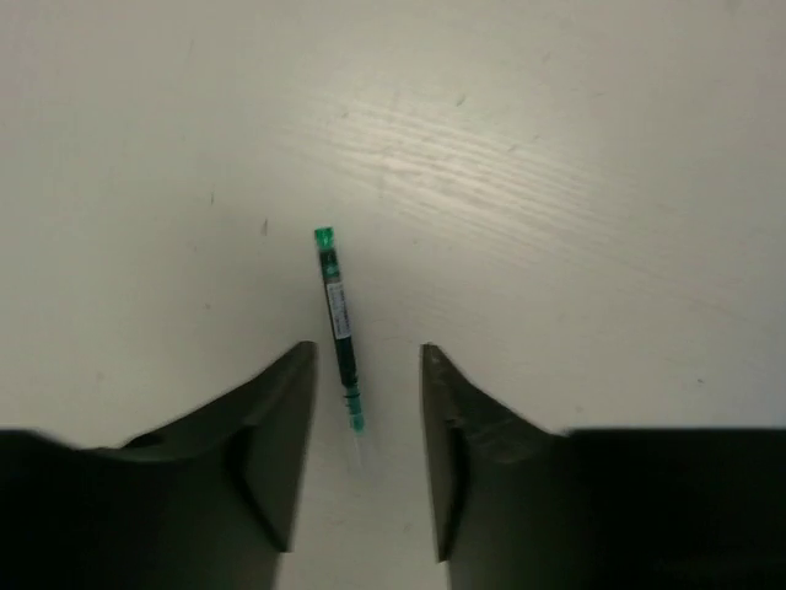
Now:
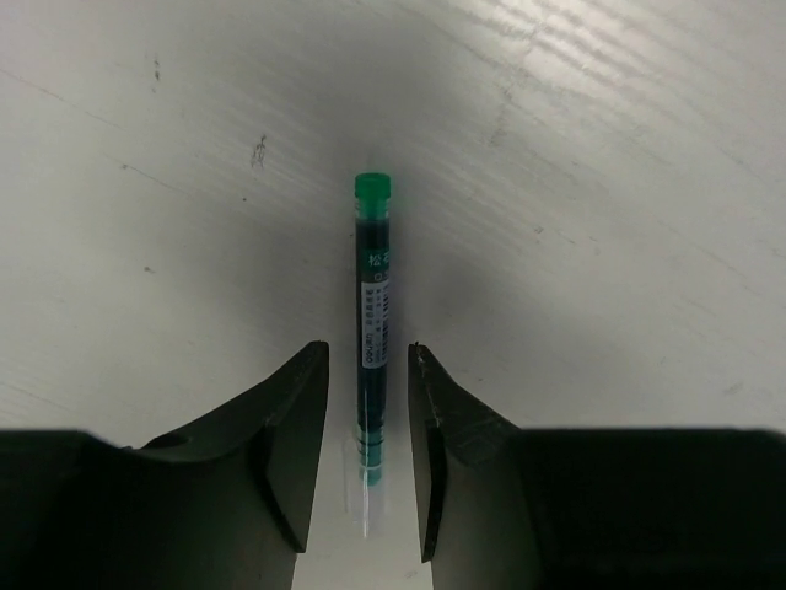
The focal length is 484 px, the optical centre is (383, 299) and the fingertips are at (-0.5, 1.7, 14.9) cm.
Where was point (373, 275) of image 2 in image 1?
[331, 279]
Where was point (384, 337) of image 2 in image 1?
[346, 317]
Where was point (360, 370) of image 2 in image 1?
[333, 339]
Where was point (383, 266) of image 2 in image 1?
[336, 273]
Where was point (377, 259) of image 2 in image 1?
[331, 270]
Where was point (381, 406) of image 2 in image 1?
[353, 367]
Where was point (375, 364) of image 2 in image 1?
[343, 335]
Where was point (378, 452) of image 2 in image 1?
[358, 403]
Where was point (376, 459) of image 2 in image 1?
[356, 408]
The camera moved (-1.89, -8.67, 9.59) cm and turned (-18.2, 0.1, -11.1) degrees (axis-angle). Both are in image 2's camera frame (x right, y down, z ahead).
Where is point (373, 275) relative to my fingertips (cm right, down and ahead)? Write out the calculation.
Match in image 1: (331, 279)
Lens distortion: small
With the camera's turn undone = (331, 279) rotated by (18.2, -0.1, 11.1) degrees = (347, 108)
Shift in y = 108 - 275 = -167 px
Pixels from centre = 108 - 299 = -191 px
Depth = (focal length * move down - pixels from centre * move ahead) / shift = (484 * (-8.67) - (-191) * 9.59) / (-167) = (-4196.28 - (-1831.69)) / (-167) = -2364.59 / (-167) = 14.2 cm
Right of the camera = (x - centre x) * depth / focal length = (373 - 383) * 14.2 / 484 = -0.3 cm
Down from the camera = (y - centre y) * depth / focal length = (275 - 299) * 14.2 / 484 = -0.7 cm
Offset = (right, down, depth) - fingertips = (-0.3, -0.7, 14.2) - (-0.5, 1.7, 14.9) = (0.2, -2.4, -0.7) cm
Would the fingertips close on that exact spot? no
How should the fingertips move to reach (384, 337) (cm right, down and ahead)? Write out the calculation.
Match in image 1: (346, 317)
Lens distortion: small
With the camera's turn undone = (346, 317) rotated by (18.2, -0.1, 11.1) degrees = (356, 152)
Shift in y = 152 - 337 = -185 px
Pixels from centre = 152 - 299 = -147 px
Depth = (focal length * move down - pixels from centre * move ahead) / shift = (484 * (-8.67) - (-147) * 9.59) / (-185) = (-4196.28 - (-1409.73)) / (-185) = -2786.55 / (-185) = 15.1 cm
Right of the camera = (x - centre x) * depth / focal length = (384 - 383) * 15.1 / 484 = 0.0 cm
Down from the camera = (y - centre y) * depth / focal length = (337 - 299) * 15.1 / 484 = 1.2 cm
Offset = (right, down, depth) - fingertips = (0.0, 1.2, 15.1) - (-0.5, 1.7, 14.9) = (0.5, -0.5, 0.2) cm
Would the fingertips close on that exact spot? yes
